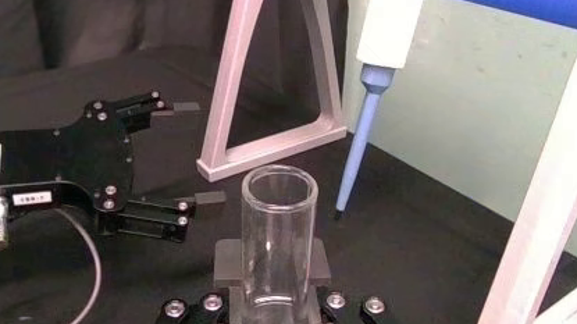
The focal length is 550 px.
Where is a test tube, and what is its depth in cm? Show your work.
Pixel: (278, 192)
Edge pixels: (244, 266), (309, 266)
Span in pixels = 309 - 244 = 65 px
Real span ~ 1.7 cm
Depth = focal length * real span / span in pixels = 550 * 1.7 / 65 = 14.4 cm
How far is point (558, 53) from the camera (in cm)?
66.4
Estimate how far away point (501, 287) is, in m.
0.28
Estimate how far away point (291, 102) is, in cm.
64.2
